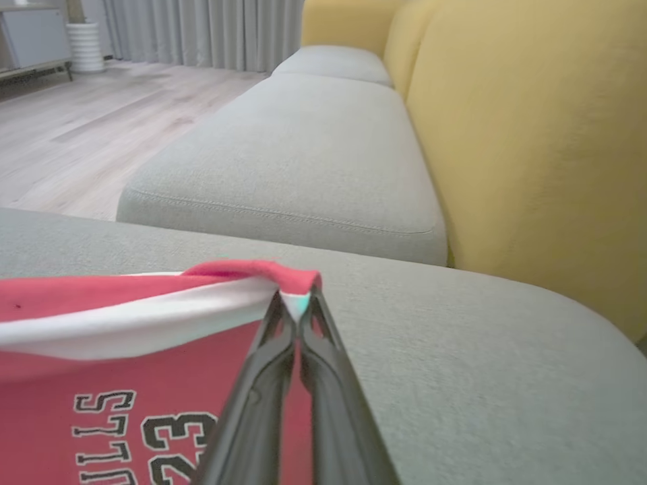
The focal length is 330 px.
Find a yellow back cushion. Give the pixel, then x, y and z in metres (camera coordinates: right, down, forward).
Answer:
[556,135], at (0.274, -0.126, 0.419)

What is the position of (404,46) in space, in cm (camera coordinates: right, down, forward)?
(35.8, -88.2, 158.6)

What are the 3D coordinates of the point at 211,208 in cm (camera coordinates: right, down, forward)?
(-17.4, -5.3, 50.7)

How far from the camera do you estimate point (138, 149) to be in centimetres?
149.8

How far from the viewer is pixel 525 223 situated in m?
0.469

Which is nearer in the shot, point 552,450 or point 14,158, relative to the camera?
point 552,450

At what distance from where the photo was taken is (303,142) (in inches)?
26.37

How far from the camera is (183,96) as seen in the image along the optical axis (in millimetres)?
2332

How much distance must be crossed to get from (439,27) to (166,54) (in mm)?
3186

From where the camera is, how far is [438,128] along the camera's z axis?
84.5 cm

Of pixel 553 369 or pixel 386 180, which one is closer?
pixel 553 369

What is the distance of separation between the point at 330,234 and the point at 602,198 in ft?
1.098

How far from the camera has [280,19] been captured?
123.74 inches

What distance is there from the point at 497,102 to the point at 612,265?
0.292 meters

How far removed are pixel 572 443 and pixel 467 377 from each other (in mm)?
75

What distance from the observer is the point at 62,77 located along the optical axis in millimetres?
2565

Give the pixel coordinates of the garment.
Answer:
(29, 377)

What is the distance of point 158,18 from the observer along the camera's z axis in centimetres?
315.8

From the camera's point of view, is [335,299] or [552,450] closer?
[552,450]
